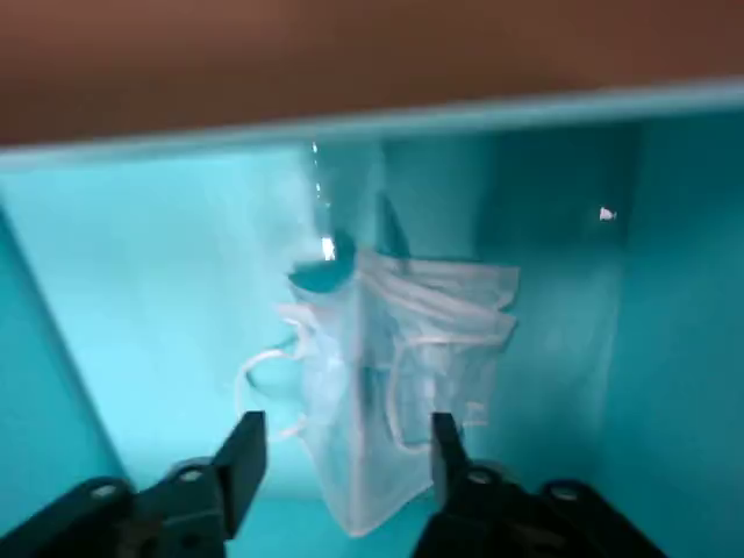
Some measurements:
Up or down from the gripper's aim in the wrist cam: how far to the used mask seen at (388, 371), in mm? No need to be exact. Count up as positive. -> 7
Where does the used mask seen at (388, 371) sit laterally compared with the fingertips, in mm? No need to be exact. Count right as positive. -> 14
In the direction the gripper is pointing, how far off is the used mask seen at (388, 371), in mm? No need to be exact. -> 46
